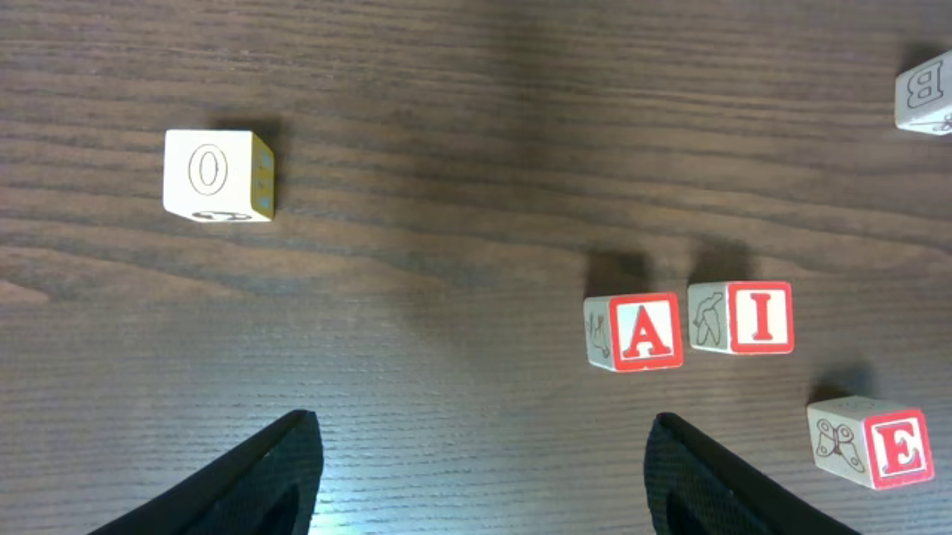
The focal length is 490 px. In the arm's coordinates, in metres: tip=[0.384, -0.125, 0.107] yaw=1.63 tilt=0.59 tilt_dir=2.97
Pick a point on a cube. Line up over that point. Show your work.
Cube: at (632, 321)
Where the gripper would land: (437, 375)
Offset right in the picture ≈ 0.075 m
Offset up in the picture ≈ 0.025 m
Picture right, in the arm's axes = (cos(yaw), sin(yaw)) = (cos(1.63), sin(1.63)) = (-0.059, 0.998)
Picture up, in the arm's axes = (-sin(yaw), cos(yaw)) = (-0.998, -0.059)
Move = offset right × picture right + offset up × picture up = 0.075 × (-0.059, 0.998) + 0.025 × (-0.998, -0.059) = (-0.029, 0.073) m
Target = tip + move = (0.384, -0.125) + (-0.029, 0.073) = (0.355, -0.052) m
Distance to move = √((-0.029)² + 0.073²) = 0.079 m
Lined up before the move (within 0.02 m)? 0.079 ≥ 0.02, so no
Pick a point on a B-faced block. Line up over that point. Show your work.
B-faced block: at (924, 83)
Where the gripper would land: (437, 375)
Offset right in the picture ≈ 0.237 m
Offset up in the picture ≈ 0.142 m
Picture right, in the arm's axes = (cos(yaw), sin(yaw)) = (cos(1.63), sin(1.63)) = (-0.059, 0.998)
Picture up, in the arm's axes = (-sin(yaw), cos(yaw)) = (-0.998, -0.059)
Move = offset right × picture right + offset up × picture up = 0.237 × (-0.059, 0.998) + 0.142 × (-0.998, -0.059) = (-0.156, 0.228) m
Target = tip + move = (0.384, -0.125) + (-0.156, 0.228) = (0.228, 0.103) m
Distance to move = √((-0.156)² + 0.228²) = 0.276 m
Lined up before the move (within 0.02 m)? 0.276 ≥ 0.02, so no
